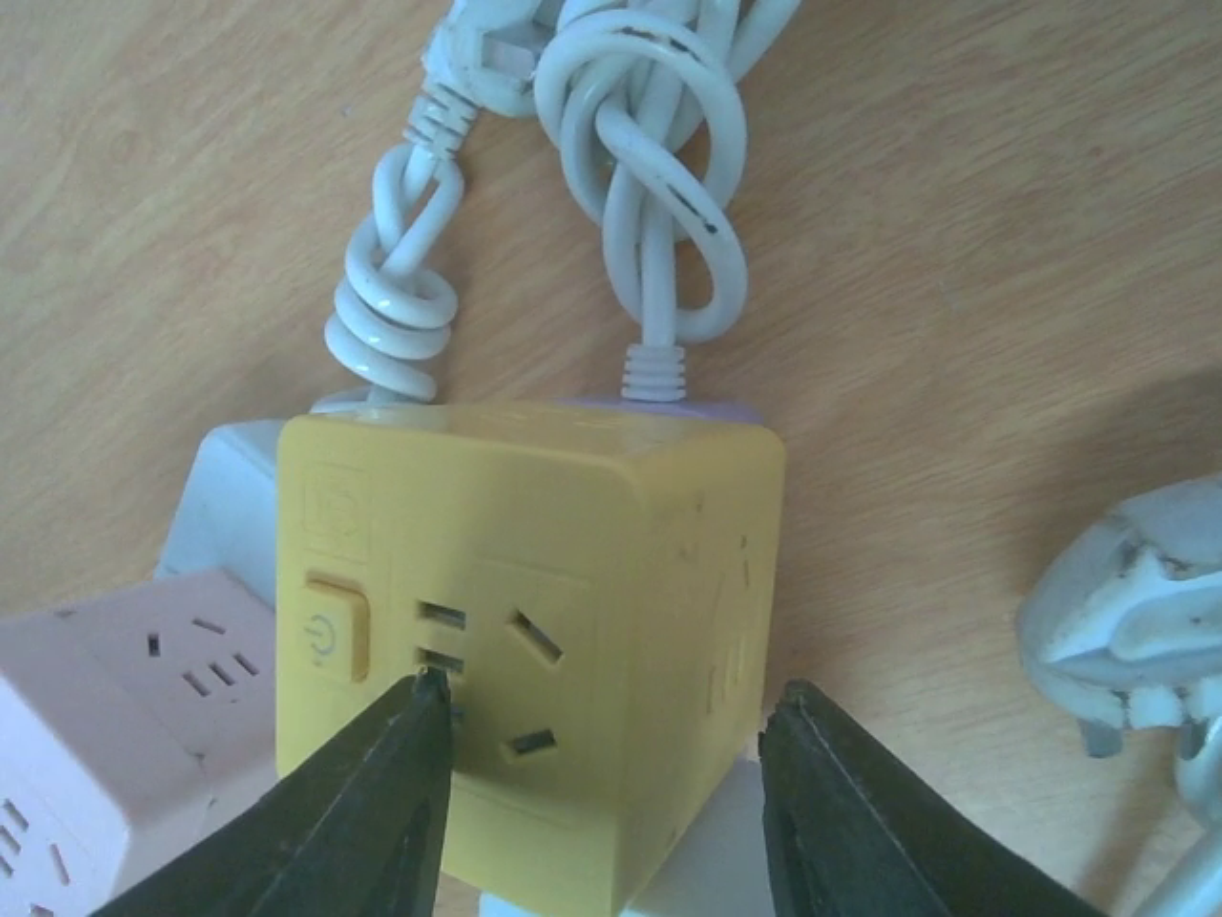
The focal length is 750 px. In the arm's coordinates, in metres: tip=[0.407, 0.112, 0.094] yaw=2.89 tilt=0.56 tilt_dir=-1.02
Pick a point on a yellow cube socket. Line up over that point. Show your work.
Yellow cube socket: at (556, 612)
Spot straight below the gripper: (610, 719)
Error right in the picture: about -0.003 m
Error up in the picture: about 0.016 m
Picture right, in the arm's axes = (cos(yaw), sin(yaw)) = (cos(2.89), sin(2.89)) = (-0.969, 0.249)
Picture up, in the arm's axes = (-sin(yaw), cos(yaw)) = (-0.249, -0.969)
Move = error right * picture right + error up * picture up = -0.003 * (-0.969, 0.249) + 0.016 * (-0.249, -0.969) = (-0.001, -0.016) m
Target = tip + move = (0.407, 0.112) + (-0.001, -0.016) = (0.406, 0.096) m
Distance to move = sqrt((-0.001)^2 + (-0.016)^2) = 0.016 m
Lined up already (within 0.02 m)? 0.016 < 0.02, so yes
